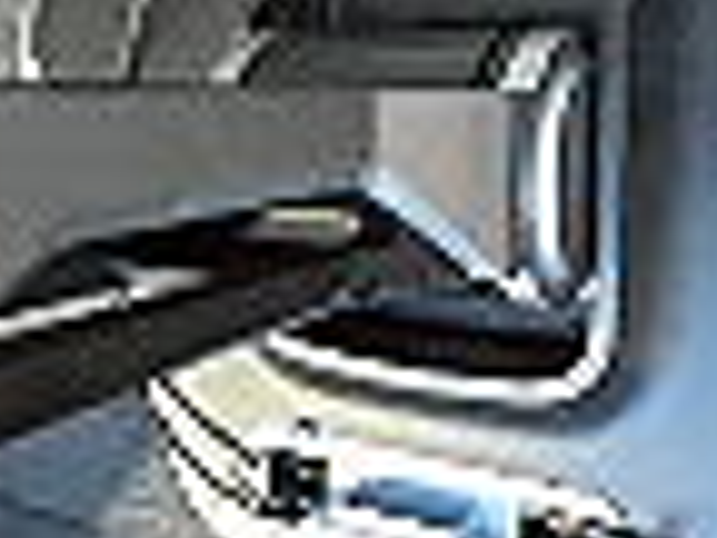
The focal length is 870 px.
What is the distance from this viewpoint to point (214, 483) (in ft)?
1.756

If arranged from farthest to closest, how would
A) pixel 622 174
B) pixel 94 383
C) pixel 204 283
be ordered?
pixel 622 174, pixel 204 283, pixel 94 383

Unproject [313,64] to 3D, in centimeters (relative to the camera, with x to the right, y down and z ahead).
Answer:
(-2.0, -9.5, 40.4)

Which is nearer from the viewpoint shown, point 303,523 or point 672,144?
point 672,144

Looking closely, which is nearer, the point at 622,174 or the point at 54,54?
the point at 622,174

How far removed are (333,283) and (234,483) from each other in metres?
0.295

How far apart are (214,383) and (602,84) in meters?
0.306

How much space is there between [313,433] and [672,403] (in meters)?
0.208

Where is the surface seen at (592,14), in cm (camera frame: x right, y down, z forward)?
(12.2, -13.2, 43.3)

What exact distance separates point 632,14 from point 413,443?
25.2 cm

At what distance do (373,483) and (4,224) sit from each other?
0.350 metres

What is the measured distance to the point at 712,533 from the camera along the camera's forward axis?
40.0 cm

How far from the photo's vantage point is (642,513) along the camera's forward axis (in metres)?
0.417

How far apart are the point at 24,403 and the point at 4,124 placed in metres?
0.060

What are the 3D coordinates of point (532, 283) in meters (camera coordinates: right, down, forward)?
(0.075, 0.006, 0.365)

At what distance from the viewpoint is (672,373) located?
40.4 centimetres

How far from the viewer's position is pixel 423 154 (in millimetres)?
299

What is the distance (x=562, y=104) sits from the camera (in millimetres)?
350

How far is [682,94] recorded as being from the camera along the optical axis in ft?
1.279

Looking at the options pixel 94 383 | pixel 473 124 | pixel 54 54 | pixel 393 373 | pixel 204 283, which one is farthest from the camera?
pixel 54 54

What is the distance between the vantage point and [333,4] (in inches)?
20.09

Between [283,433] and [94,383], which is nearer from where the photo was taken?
[94,383]

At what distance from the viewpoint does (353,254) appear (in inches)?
11.73
